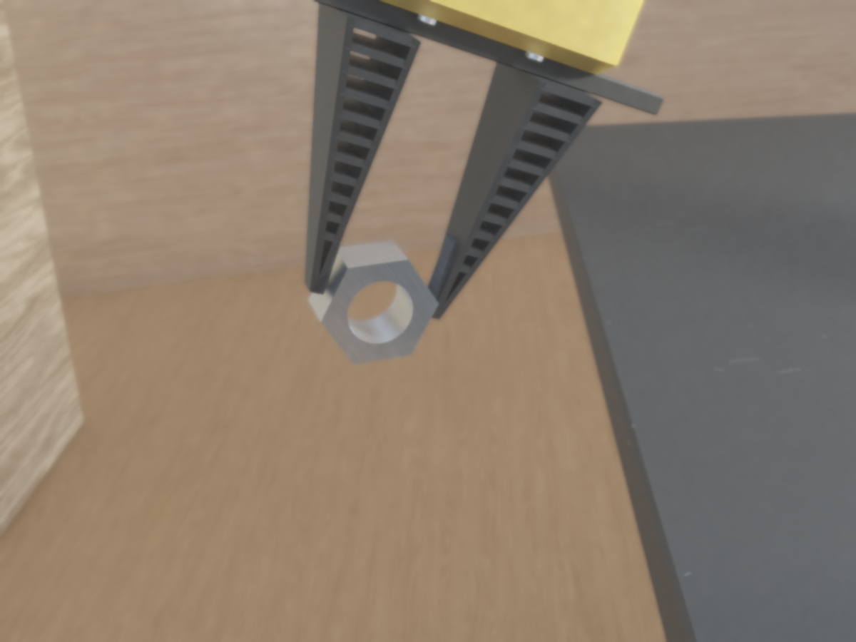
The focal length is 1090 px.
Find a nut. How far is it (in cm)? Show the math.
Pixel: (390, 325)
Opposite edges: (337, 255), (412, 352)
Size in the image = √((412 - 337)² + (352 - 255)²) = 123 px
Physical size ≈ 3.8 cm
Distance from the camera = focal length × physical size / size in the image = 1090 × 3.8 / 123 = 33.7 cm
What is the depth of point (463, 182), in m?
0.336
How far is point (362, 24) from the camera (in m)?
0.282
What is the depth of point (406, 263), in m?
0.323
